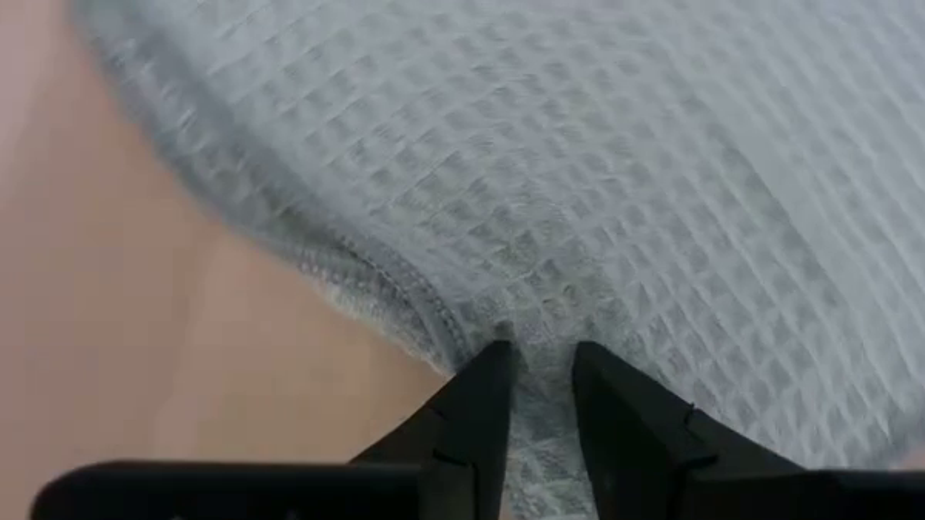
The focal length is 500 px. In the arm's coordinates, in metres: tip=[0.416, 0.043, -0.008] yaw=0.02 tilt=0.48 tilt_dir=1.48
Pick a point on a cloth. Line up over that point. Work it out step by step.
Cloth: pixel (663, 178)
Where the gripper would land: (543, 370)
Offset right in the picture ≈ 0.027 m
Offset up in the picture ≈ 0.042 m
Picture right, in the arm's axes = (cos(yaw), sin(yaw)) = (cos(0.02), sin(0.02)) = (1.000, 0.020)
Picture up, in the arm's axes = (-sin(yaw), cos(yaw)) = (-0.020, 1.000)
Move = offset right × picture right + offset up × picture up = 0.027 × (1.000, 0.020) + 0.042 × (-0.020, 1.000) = (0.026, 0.043) m
Target = tip + move = (0.416, 0.043) + (0.026, 0.043) = (0.442, 0.086) m
Length of the move = √(0.026² + 0.043²) = 0.050 m
Lined up before moving (within 0.02 m)? 0.050 ≥ 0.02, so no
